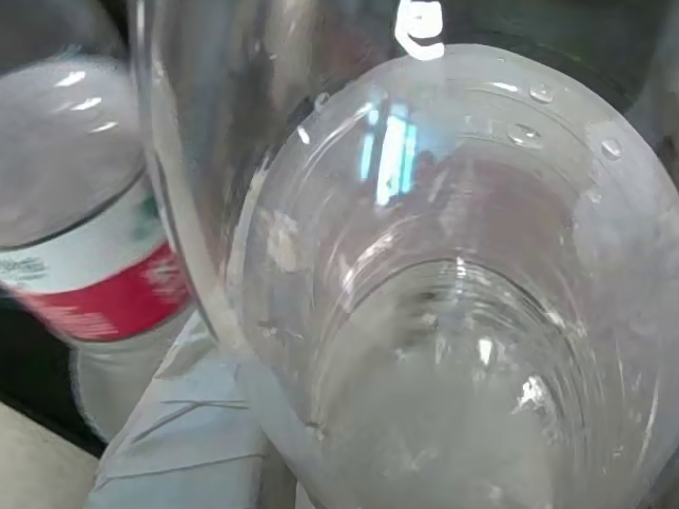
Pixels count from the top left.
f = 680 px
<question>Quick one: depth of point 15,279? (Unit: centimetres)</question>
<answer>17.3 centimetres</answer>
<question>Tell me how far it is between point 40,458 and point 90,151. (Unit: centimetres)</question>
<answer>12.7 centimetres</answer>
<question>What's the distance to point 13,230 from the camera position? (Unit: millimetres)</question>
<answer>159 millimetres</answer>
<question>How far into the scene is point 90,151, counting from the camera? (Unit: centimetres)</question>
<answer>15.5 centimetres</answer>
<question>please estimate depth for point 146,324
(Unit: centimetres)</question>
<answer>20.3 centimetres</answer>
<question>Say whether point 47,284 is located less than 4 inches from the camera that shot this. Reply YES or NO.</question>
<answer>NO</answer>
